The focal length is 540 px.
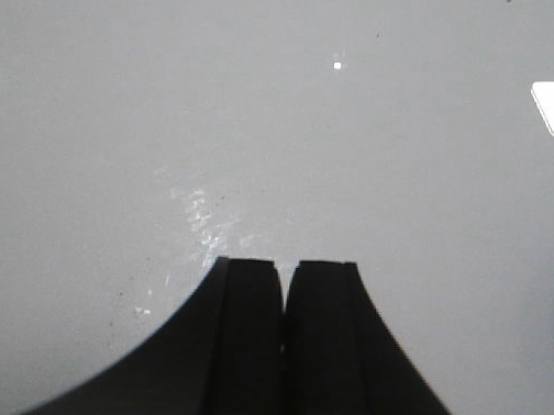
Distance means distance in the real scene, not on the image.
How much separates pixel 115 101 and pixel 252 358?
0.428 m

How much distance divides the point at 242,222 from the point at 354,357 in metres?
0.307

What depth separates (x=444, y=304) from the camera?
34.8 cm

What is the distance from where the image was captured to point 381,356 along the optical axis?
0.286 feet

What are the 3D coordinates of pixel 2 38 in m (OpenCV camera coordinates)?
(-0.269, -0.166, 0.531)

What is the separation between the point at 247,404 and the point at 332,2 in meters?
0.564

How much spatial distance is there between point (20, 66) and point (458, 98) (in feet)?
1.323

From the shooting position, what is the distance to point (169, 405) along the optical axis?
0.071 meters

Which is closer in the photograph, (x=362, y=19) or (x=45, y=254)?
(x=45, y=254)

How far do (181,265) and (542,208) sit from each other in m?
0.265

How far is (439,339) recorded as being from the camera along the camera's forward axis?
33.4 cm

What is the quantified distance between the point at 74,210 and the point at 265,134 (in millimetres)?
159

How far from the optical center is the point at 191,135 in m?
0.446

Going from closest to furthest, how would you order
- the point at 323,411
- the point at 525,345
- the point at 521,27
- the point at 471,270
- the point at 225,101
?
the point at 323,411 → the point at 525,345 → the point at 471,270 → the point at 225,101 → the point at 521,27

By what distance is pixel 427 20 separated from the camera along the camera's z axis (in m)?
0.555

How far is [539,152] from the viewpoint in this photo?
1.425ft

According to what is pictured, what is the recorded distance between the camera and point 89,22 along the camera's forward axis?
0.549 m

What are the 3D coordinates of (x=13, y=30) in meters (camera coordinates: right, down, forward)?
(-0.263, -0.178, 0.540)

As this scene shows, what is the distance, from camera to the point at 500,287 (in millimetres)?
356

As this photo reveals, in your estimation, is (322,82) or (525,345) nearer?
(525,345)

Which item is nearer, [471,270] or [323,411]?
[323,411]

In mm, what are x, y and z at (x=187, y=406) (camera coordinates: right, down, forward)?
(-11, 25, 70)

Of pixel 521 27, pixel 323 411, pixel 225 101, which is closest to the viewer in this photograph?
pixel 323 411
